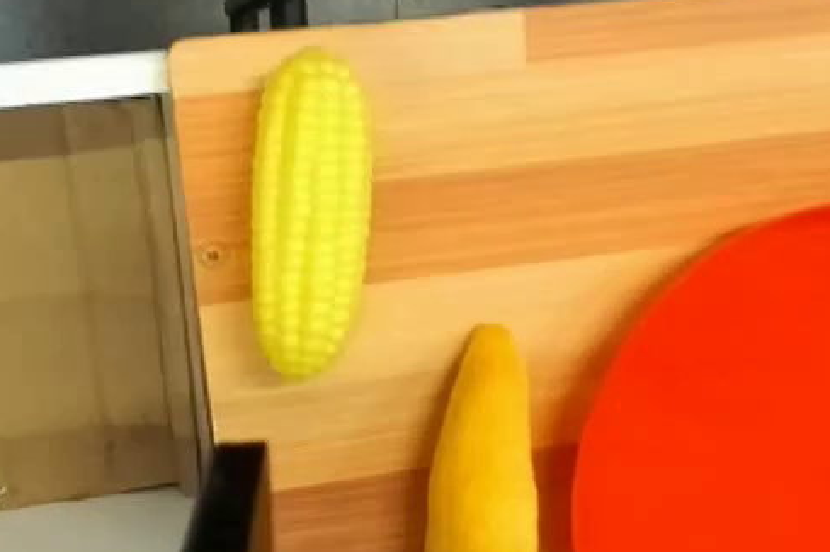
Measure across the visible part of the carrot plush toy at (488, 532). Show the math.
Physical size ≈ 3.3 cm
Opposite edges: (427, 532), (538, 532)
Size in the image = 538 - 427 = 111 px
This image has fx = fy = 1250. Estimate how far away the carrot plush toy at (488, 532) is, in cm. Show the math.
Distance = focal length · physical size / size in the image = 1250 · 3.3 / 111 = 37.2 cm
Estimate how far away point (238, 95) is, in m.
0.358
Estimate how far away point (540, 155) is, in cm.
37.7
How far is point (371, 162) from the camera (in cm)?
35.7
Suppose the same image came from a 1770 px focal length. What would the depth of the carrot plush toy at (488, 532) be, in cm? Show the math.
Distance = focal length · physical size / size in the image = 1770 · 3.3 / 111 = 52.6 cm
